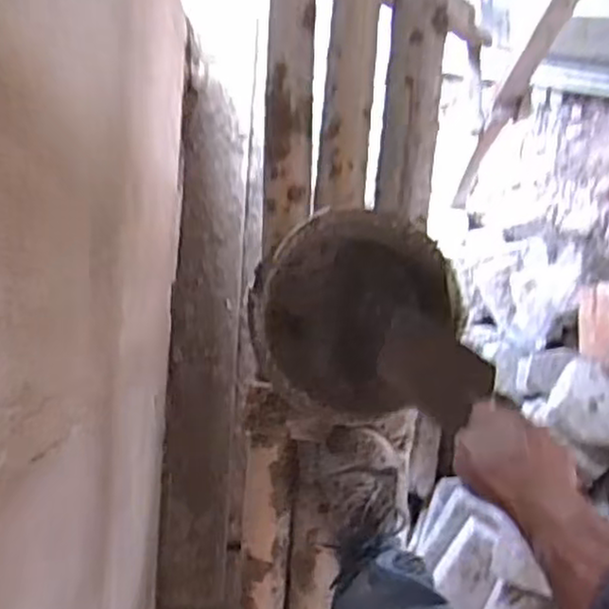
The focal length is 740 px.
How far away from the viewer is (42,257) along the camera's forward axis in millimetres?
621

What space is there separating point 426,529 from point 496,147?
1168 mm

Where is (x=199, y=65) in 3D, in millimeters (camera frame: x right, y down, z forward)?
(-309, -690, 2126)

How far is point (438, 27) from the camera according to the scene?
98.6cm

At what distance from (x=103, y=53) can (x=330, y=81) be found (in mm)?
306

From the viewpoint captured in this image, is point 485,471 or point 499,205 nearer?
point 485,471

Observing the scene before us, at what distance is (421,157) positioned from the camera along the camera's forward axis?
99.5 centimetres

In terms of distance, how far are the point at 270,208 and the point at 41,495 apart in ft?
1.640

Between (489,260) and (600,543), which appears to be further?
(489,260)

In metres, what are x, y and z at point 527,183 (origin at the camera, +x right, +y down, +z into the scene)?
(0.681, -0.371, 2.334)

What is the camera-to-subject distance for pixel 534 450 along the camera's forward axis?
56.5 cm

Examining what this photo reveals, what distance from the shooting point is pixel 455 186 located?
224.0cm

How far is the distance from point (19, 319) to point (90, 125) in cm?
30.6

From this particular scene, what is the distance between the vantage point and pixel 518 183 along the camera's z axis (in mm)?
2331

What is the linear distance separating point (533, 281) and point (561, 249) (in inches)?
4.59

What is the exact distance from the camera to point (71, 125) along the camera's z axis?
708mm

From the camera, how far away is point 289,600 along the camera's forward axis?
3.393ft

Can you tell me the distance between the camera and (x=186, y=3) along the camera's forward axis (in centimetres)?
207.4

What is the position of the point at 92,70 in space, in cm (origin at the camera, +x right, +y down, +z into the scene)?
(-23.4, -25.6, 79.6)

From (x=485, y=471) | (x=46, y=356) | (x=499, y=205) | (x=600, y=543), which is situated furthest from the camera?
(x=499, y=205)

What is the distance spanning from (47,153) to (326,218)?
321 millimetres

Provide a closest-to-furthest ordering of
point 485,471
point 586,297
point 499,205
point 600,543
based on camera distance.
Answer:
point 600,543 → point 485,471 → point 586,297 → point 499,205
